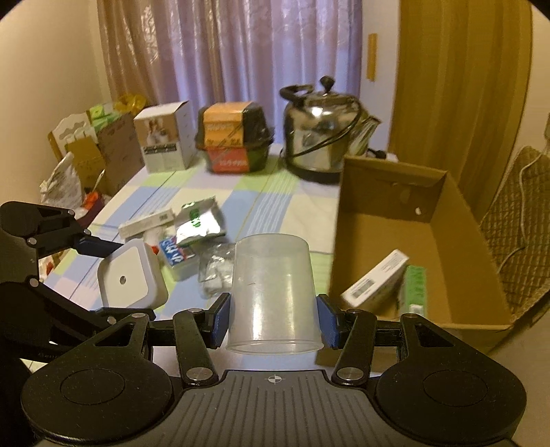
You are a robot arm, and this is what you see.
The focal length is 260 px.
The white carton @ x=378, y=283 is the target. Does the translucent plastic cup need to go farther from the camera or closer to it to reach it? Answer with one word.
farther
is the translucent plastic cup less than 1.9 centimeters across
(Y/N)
N
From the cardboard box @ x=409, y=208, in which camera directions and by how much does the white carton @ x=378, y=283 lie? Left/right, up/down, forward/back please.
14.6 centimeters left; 11.7 centimeters down; 17.3 centimeters back
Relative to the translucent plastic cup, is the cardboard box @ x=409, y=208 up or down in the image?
up
